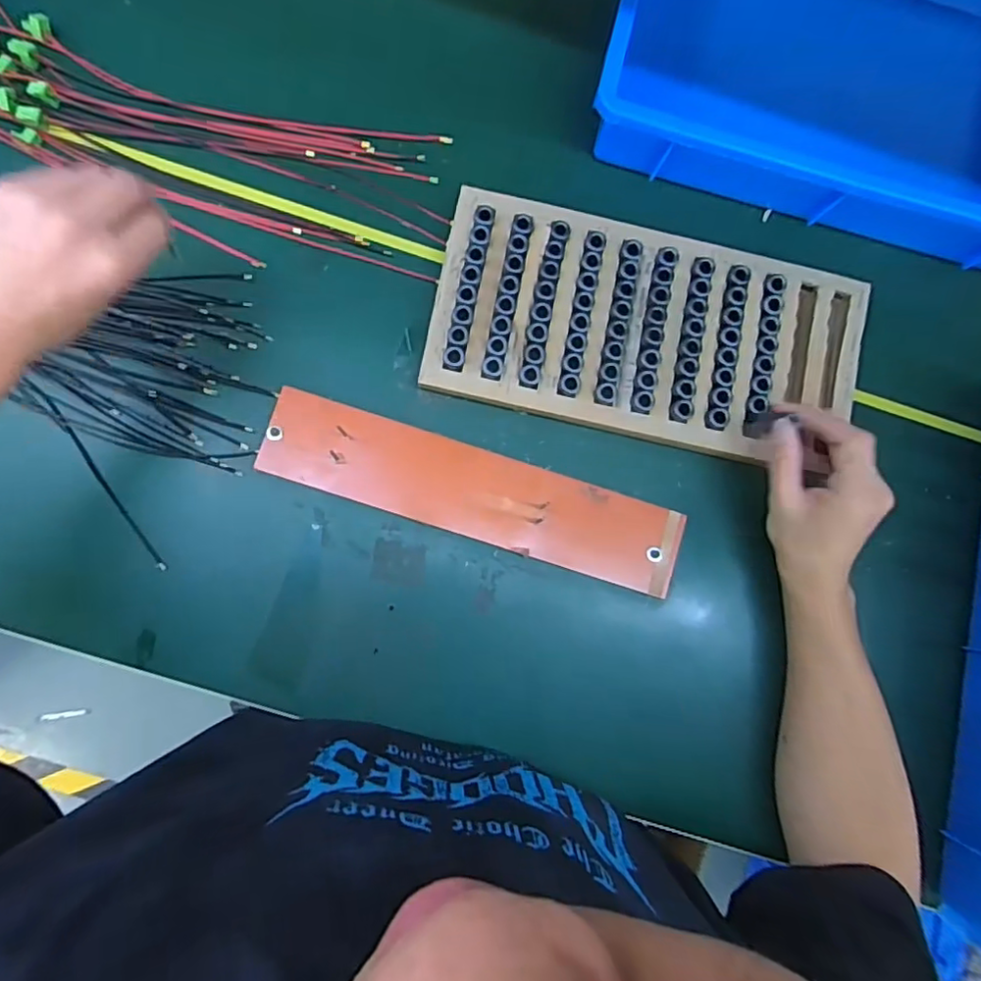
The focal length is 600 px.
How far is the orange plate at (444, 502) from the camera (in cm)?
48.9
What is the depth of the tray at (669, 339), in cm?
48.5
